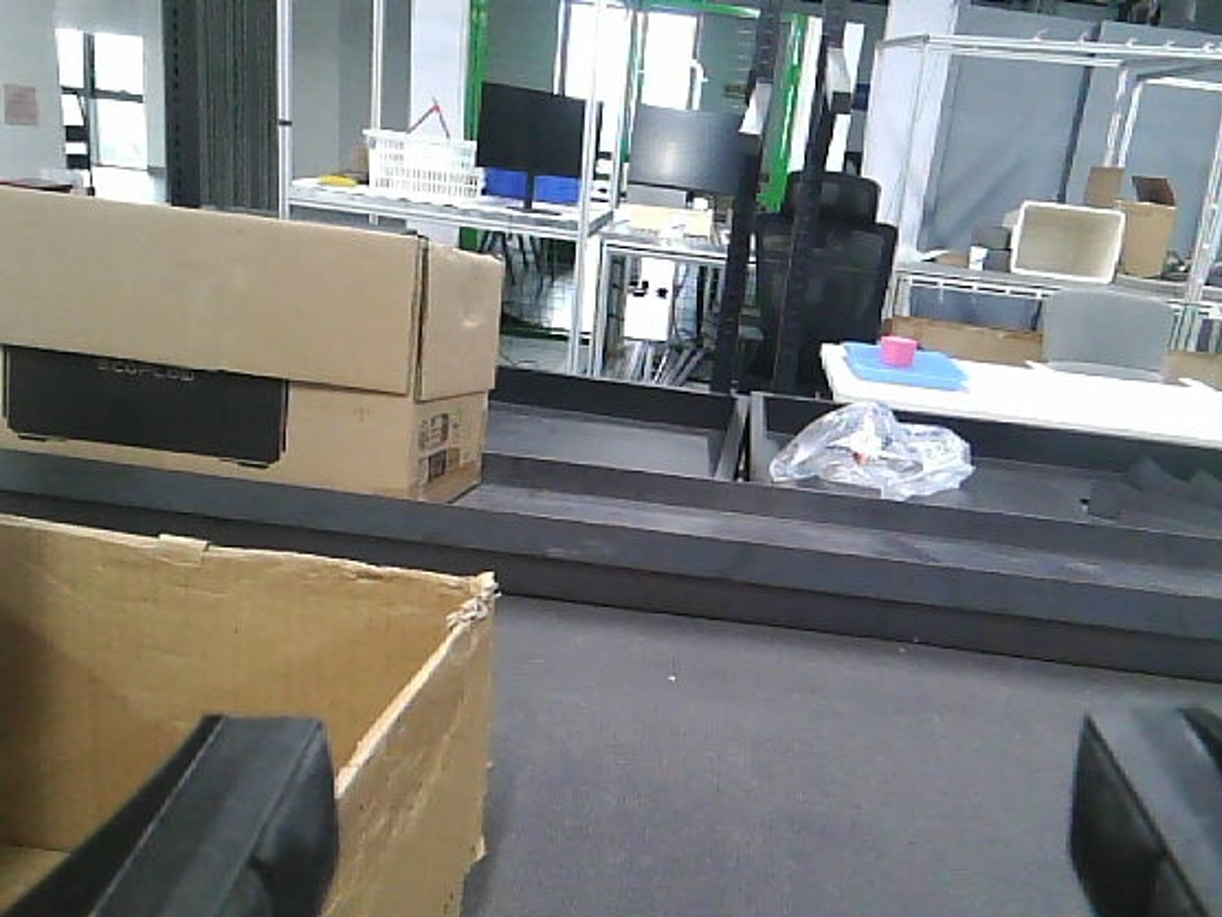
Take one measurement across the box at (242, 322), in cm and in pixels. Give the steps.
Real span: about 21.7 cm
Edge pixels: (225, 473), (255, 218)
Span in pixels = sqrt((255 - 225)^2 + (473 - 218)^2) = 257 px
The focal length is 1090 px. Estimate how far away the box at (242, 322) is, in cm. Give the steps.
Distance from the camera = focal length * real span / span in pixels = 1090 * 21.7 / 257 = 92.0 cm
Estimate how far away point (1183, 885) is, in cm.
8.4
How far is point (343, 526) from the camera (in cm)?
90.9
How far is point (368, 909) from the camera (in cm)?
36.1
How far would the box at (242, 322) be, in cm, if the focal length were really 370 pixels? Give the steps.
Distance from the camera = focal length * real span / span in pixels = 370 * 21.7 / 257 = 31.2 cm
